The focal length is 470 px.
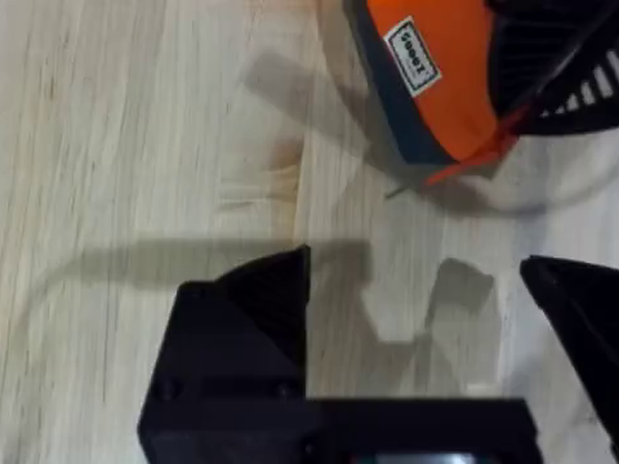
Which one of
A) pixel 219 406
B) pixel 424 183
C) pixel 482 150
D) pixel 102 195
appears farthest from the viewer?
pixel 424 183

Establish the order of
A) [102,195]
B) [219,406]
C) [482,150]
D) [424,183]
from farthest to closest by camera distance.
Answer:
[424,183] → [102,195] → [482,150] → [219,406]

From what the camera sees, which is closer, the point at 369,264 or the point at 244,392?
the point at 244,392

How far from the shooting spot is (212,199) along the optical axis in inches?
10.79

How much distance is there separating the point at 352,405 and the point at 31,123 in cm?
25.1

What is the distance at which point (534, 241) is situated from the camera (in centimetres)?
29.6

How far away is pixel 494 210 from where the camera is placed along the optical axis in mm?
295

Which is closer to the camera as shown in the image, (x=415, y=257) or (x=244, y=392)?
(x=244, y=392)

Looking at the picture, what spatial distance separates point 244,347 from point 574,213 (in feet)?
0.835

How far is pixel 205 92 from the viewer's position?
0.280 metres

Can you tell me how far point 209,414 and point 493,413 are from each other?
2.64 inches

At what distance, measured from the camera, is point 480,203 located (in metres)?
0.295

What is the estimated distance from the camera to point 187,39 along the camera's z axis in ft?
0.922

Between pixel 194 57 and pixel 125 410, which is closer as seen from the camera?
pixel 125 410

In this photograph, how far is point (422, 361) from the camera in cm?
28.1

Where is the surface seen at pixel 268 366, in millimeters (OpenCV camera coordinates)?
(-11, 38, 133)

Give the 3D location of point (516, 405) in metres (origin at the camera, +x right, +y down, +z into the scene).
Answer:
(0.047, 0.039, 0.106)

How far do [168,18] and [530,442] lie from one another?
11.10 inches

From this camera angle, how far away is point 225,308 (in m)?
0.152

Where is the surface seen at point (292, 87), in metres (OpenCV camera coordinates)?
(-0.011, -0.088, 0.286)

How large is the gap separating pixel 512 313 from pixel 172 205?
8.51 inches

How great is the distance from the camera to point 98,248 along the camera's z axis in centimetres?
26.4

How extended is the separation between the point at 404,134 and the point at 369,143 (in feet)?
0.074
